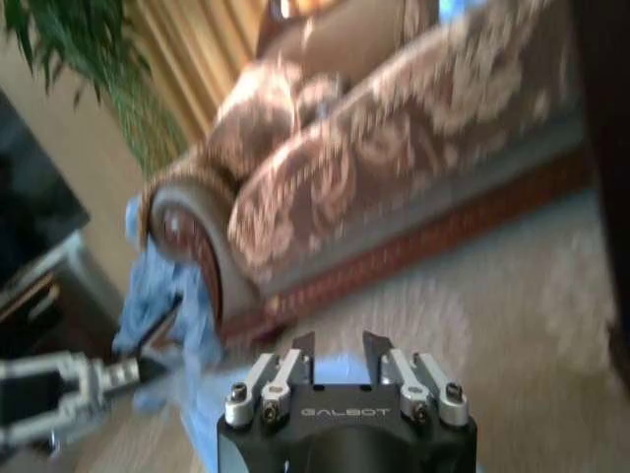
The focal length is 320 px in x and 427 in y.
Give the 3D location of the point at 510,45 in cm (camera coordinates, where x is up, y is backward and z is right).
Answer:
(29.9, -64.8, 39.1)

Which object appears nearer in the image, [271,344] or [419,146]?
[419,146]

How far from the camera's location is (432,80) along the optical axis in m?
0.712

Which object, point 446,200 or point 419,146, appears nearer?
point 419,146

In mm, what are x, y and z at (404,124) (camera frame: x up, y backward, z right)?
(204, -745, 199)

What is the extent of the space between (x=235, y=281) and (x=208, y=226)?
17.2cm

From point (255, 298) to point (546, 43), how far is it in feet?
3.141

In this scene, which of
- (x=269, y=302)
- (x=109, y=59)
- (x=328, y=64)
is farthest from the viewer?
(x=109, y=59)

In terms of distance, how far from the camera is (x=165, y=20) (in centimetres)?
237.2

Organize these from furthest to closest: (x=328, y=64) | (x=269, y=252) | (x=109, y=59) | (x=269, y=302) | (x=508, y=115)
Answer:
(x=109, y=59)
(x=328, y=64)
(x=269, y=302)
(x=269, y=252)
(x=508, y=115)

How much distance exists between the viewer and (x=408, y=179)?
77.5 centimetres

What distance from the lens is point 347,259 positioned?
39.49 inches

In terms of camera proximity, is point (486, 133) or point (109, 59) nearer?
point (486, 133)

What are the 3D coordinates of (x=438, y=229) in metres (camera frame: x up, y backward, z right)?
(0.026, -0.885, 0.332)

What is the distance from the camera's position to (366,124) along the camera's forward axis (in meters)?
0.780

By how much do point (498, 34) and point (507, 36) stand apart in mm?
17

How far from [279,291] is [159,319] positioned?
2.714ft

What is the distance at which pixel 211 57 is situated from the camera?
2.444 meters

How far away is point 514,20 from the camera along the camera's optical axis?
0.642 m

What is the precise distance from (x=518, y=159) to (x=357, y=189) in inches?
15.55

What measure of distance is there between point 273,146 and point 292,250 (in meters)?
0.296

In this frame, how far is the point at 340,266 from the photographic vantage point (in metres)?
1.015

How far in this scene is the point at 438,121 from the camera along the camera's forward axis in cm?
72.1
